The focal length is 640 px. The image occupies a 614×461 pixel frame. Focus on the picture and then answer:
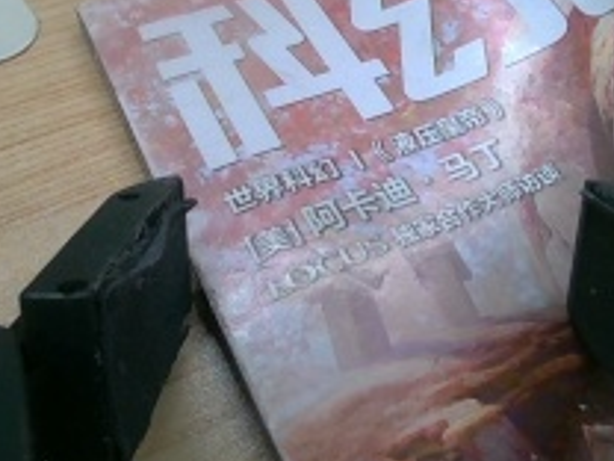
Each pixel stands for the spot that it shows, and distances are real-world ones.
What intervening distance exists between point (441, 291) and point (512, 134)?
1.50 inches

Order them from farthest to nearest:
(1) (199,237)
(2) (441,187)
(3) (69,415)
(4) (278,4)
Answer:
(4) (278,4) → (2) (441,187) → (1) (199,237) → (3) (69,415)

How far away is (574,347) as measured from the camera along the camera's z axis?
9.0 cm

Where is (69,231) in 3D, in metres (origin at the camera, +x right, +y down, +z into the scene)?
(-0.041, 0.000, 0.112)

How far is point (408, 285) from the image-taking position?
108 mm

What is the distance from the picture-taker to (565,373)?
8.8cm

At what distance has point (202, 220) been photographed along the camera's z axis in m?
0.100

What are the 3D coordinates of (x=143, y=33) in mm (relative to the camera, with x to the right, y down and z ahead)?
(-34, -41, 133)

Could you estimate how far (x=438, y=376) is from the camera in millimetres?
101

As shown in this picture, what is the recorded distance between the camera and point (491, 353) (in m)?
0.103

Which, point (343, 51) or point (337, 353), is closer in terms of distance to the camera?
point (337, 353)

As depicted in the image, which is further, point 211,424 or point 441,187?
point 441,187

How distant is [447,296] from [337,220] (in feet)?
0.075

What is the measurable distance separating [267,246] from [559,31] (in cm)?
8.1

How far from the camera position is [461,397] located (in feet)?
0.326

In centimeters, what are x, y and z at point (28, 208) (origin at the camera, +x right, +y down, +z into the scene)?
(-4.9, -0.4, 11.4)

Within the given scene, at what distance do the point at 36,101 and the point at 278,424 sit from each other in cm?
8.0

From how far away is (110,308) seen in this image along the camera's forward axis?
6.8 centimetres

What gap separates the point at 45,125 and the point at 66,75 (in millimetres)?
14

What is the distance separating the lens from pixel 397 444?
0.312 ft

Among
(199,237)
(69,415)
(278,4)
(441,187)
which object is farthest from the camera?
(278,4)

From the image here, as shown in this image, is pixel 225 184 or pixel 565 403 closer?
pixel 565 403

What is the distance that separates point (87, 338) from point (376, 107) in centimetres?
7.8
